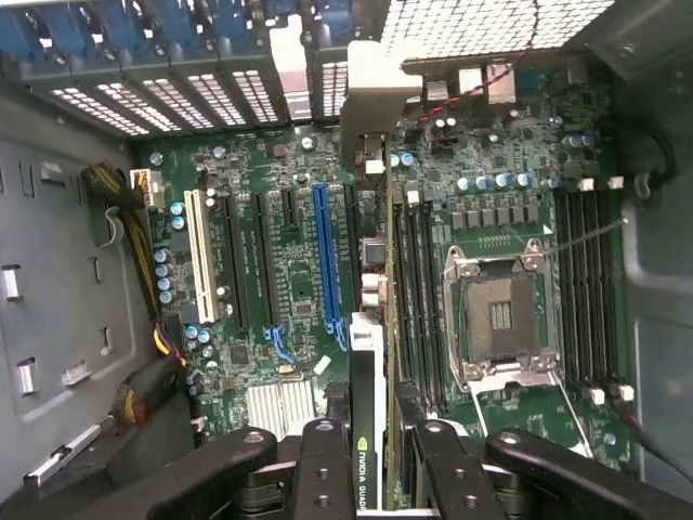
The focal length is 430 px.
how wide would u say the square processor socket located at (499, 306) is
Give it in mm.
Something like 52 millimetres.
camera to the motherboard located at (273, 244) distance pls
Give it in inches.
I'd say 11 inches.
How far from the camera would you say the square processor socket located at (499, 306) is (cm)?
It's about 30 centimetres away.
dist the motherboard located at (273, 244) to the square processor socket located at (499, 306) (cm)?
Roughly 16 centimetres.
